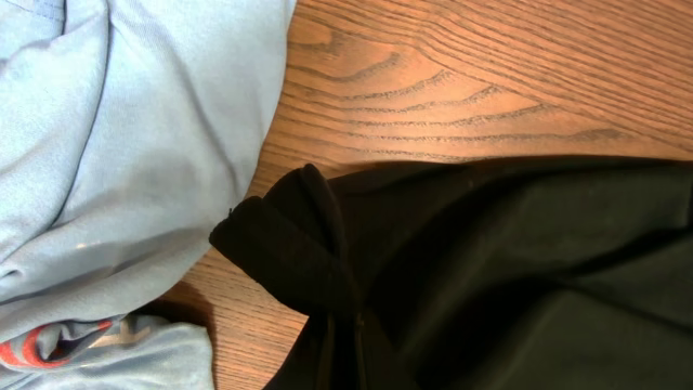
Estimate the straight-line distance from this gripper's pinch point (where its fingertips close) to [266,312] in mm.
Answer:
146

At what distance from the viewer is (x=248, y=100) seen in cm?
18.9

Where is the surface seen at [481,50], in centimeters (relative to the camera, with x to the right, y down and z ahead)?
(7.8, -8.5, 20.3)

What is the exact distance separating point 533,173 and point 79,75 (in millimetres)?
258

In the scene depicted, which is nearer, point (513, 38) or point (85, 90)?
point (85, 90)

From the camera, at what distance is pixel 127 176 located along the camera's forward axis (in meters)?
0.193

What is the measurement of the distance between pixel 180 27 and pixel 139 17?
2.0 centimetres

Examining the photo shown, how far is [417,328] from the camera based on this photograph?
0.213 m

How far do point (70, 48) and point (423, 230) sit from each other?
8.20 inches

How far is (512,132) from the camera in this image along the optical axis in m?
0.214

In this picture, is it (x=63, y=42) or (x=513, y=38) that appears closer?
(x=63, y=42)

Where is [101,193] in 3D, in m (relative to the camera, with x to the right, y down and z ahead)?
(-0.136, -0.001, 0.193)

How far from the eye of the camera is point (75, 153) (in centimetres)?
18.6

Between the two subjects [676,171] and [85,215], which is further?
[676,171]

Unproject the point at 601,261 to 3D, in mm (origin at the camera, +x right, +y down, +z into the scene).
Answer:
(164, 42, 225)

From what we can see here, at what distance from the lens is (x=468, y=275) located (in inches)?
8.37

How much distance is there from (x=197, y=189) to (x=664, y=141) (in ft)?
0.939

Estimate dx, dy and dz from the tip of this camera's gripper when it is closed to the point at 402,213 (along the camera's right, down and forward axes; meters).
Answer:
(0.033, -0.023, 0.111)

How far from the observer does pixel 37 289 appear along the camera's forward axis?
0.611 feet

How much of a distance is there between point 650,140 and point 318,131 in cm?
20.8

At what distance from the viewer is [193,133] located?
0.188 meters

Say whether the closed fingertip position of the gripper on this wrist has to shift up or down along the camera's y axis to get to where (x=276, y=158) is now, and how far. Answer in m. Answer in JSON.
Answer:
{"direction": "up", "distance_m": 0.056}

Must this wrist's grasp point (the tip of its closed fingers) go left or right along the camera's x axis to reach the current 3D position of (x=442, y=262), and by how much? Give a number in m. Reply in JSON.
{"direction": "right", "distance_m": 0.057}

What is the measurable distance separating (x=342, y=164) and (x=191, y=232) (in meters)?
0.094

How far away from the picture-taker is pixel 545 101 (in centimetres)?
21.1
